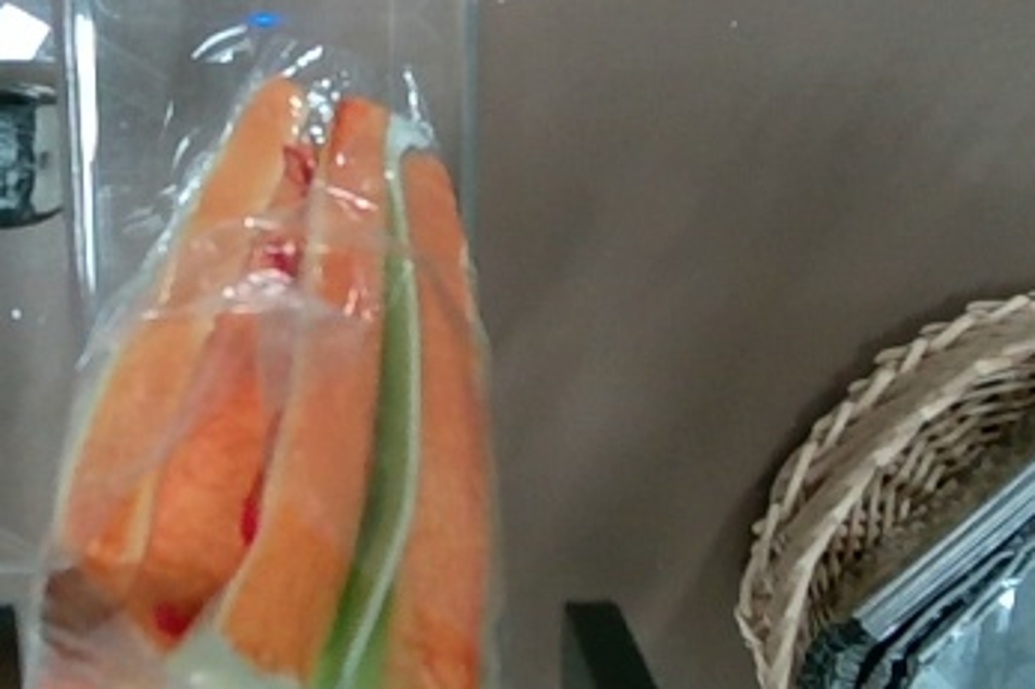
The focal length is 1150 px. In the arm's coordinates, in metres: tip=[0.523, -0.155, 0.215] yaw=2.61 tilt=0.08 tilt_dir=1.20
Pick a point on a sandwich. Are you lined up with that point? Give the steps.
Sandwich: at (275, 460)
Spot straight below the gripper: (299, 632)
Offset right in the image ≈ -0.002 m
Offset up in the image ≈ 0.029 m
Image right, in the arm's axes = (cos(yaw), sin(yaw)) = (cos(2.61), sin(2.61)) = (-0.862, 0.507)
Image up, in the arm's axes = (-sin(yaw), cos(yaw)) = (-0.507, -0.862)
Move = offset right × image right + offset up × image up = -0.002 × (-0.862, 0.507) + 0.029 × (-0.507, -0.862) = (-0.013, -0.026) m
New position = tip + move = (0.523, -0.155) + (-0.013, -0.026) = (0.510, -0.181) m
Length of the move = √((-0.013)² + (-0.026)²) = 0.029 m
Lined up (within 0.02 m)? 0.029 ≥ 0.02, so no
